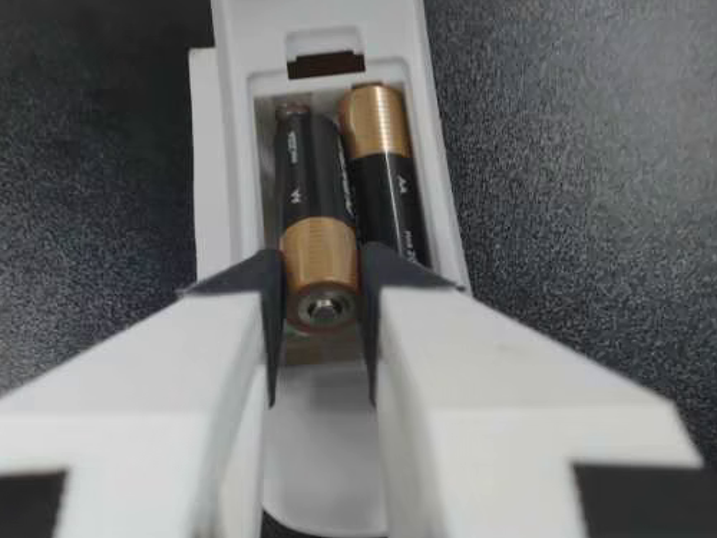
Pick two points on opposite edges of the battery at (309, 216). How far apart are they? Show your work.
Physical size ≈ 1.2 cm
Opposite edges: (279, 219), (354, 214)
Size in pixels = √((354 − 279)² + (219 − 214)²) = 75 px
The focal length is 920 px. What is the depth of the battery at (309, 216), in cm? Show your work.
Distance from the camera = focal length × physical size ÷ size in pixels = 920 × 1.2 ÷ 75 = 14.7 cm
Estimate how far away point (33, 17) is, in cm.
22.1
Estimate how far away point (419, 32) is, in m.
0.18
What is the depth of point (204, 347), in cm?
8.5
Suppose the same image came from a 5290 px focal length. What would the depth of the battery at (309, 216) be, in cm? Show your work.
Distance from the camera = focal length × physical size ÷ size in pixels = 5290 × 1.2 ÷ 75 = 84.6 cm
